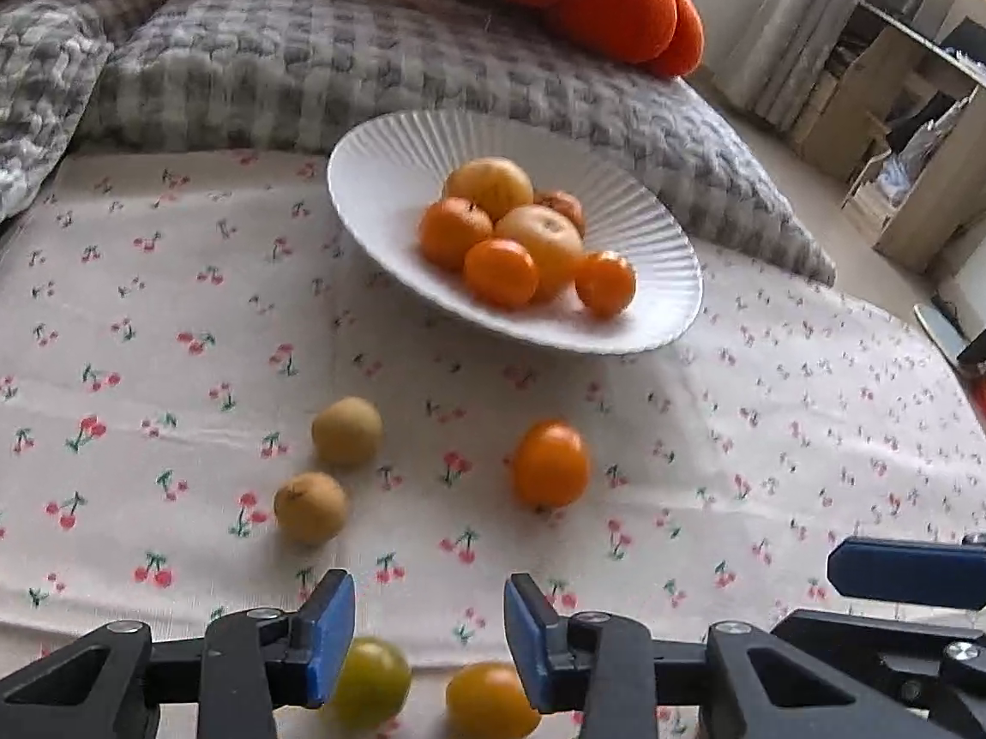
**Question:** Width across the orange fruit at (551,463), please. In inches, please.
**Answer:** Around 1.3 inches, I'd say.

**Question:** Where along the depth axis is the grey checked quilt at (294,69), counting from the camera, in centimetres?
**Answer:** 34.3 centimetres from the camera.

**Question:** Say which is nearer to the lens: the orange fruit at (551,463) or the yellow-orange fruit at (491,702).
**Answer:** The yellow-orange fruit is nearer.

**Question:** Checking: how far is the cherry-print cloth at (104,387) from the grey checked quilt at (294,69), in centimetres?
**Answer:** Somewhere around 23.5 centimetres.

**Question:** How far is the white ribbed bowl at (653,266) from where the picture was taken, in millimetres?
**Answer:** The depth is 344 millimetres.

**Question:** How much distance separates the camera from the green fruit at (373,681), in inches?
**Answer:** Around 7.2 inches.

